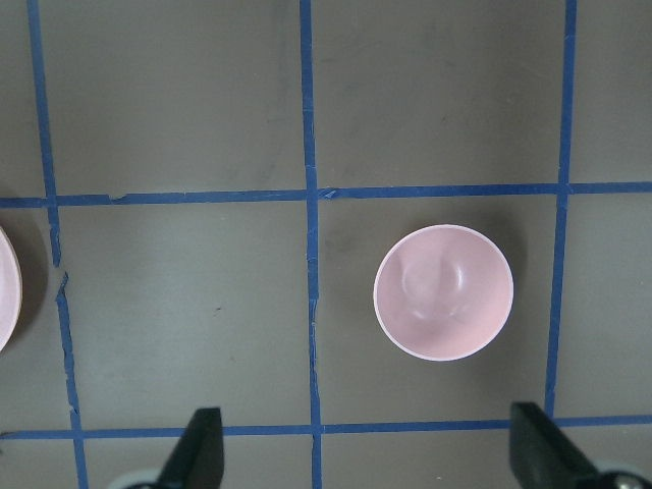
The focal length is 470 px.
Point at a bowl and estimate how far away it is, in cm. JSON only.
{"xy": [444, 282], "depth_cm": 44.7}
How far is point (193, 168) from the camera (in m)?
0.430
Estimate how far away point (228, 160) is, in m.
0.429
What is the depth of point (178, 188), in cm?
43.3
